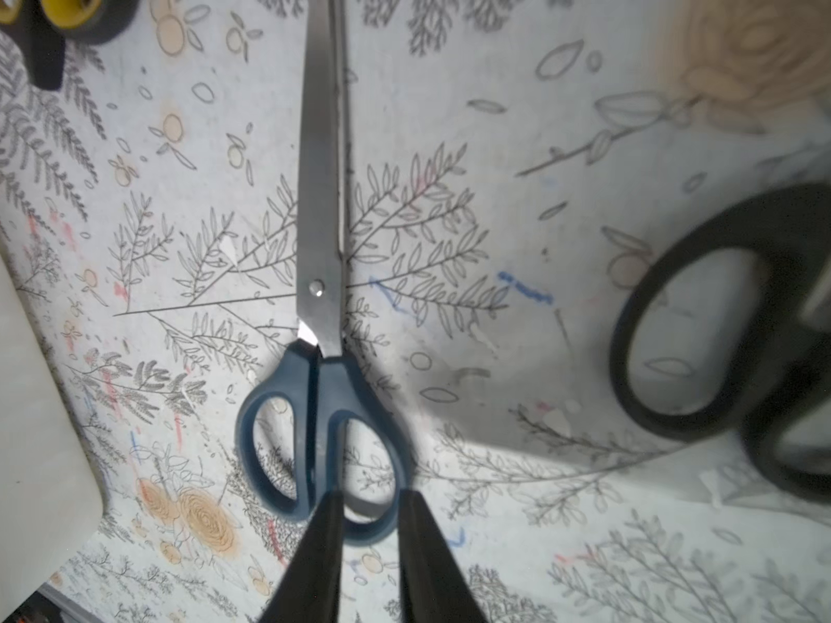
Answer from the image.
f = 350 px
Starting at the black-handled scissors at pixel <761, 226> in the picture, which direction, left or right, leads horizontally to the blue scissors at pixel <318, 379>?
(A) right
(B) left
B
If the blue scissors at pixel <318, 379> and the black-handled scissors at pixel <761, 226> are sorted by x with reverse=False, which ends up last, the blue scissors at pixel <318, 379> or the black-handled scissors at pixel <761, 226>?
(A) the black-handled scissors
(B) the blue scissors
A
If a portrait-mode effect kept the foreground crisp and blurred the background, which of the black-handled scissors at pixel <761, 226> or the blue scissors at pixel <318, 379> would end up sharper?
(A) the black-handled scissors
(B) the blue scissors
A
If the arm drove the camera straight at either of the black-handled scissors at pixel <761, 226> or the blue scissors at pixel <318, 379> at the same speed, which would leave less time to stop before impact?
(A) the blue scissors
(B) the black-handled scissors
B
